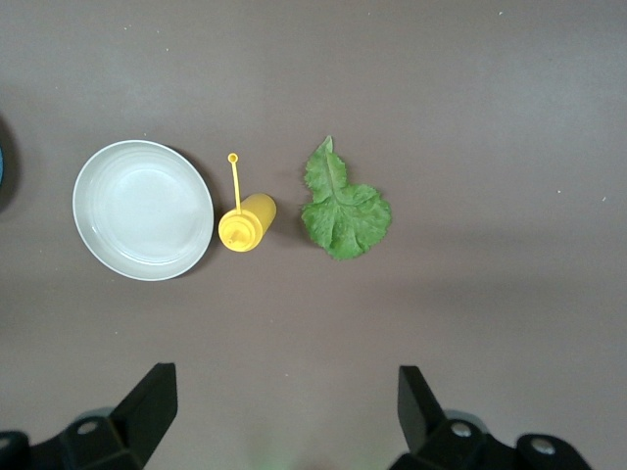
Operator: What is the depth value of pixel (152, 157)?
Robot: 52 centimetres
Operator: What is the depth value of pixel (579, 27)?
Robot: 48 centimetres
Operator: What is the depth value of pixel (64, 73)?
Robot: 51 centimetres
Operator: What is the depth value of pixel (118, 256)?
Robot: 55 centimetres
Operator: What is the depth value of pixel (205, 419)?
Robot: 63 centimetres
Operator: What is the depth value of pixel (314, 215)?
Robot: 52 centimetres
